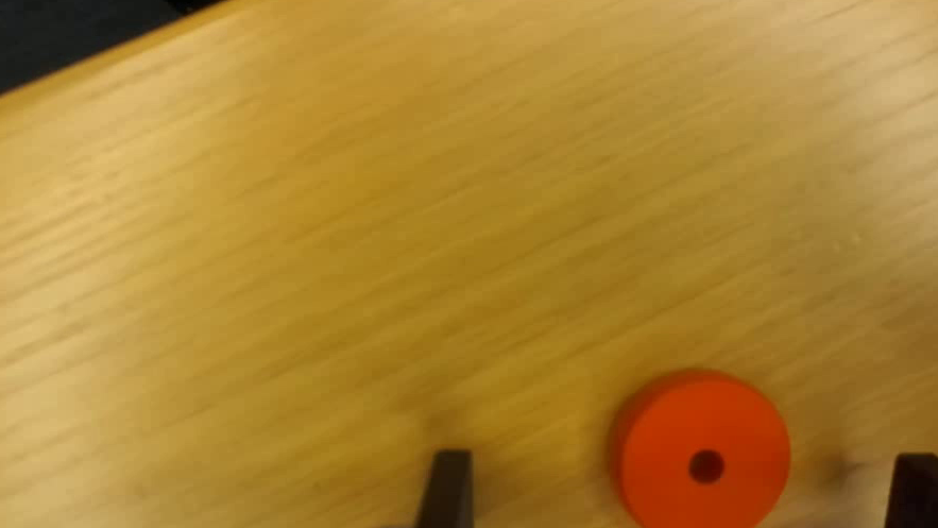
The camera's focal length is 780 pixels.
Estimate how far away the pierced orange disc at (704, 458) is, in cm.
16.0
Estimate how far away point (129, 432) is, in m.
0.154
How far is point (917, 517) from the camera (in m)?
0.147
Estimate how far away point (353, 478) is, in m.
0.160
